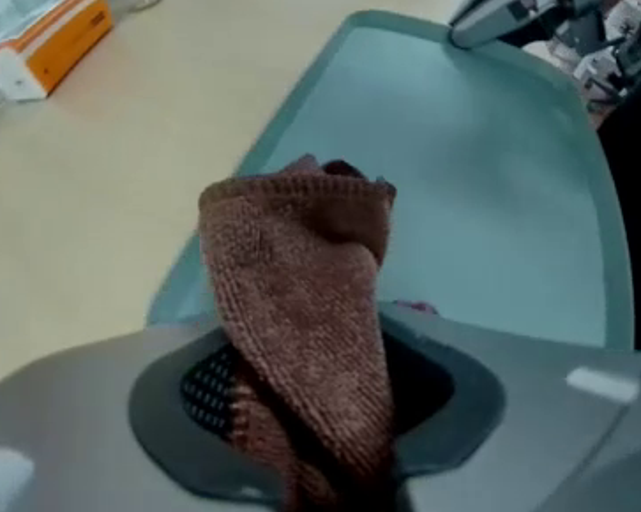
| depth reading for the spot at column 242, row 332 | 0.09 meters |
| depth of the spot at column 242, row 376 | 0.09 meters |
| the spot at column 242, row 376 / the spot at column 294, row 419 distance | 0.02 meters |
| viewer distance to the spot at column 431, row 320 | 0.09 meters |
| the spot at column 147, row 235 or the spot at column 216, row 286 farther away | the spot at column 147, row 235 |
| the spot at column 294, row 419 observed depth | 0.08 meters |
